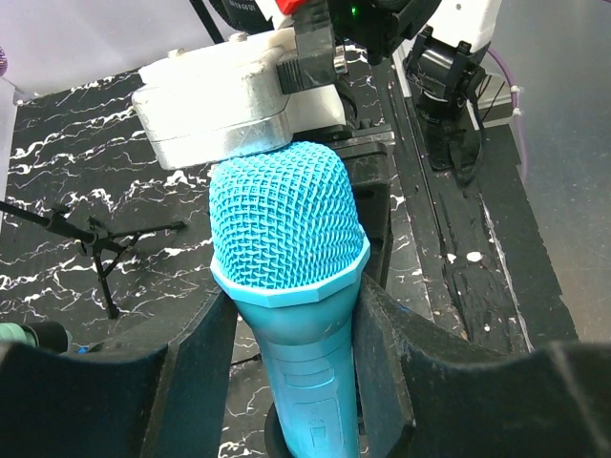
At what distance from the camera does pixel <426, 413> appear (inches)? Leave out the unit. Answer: 2.4
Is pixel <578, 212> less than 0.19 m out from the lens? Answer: no
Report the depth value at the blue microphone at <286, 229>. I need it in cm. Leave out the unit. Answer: 9.8
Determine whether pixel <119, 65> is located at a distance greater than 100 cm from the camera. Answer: no
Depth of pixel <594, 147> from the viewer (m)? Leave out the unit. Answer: 0.493
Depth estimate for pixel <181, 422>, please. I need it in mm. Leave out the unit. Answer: 76
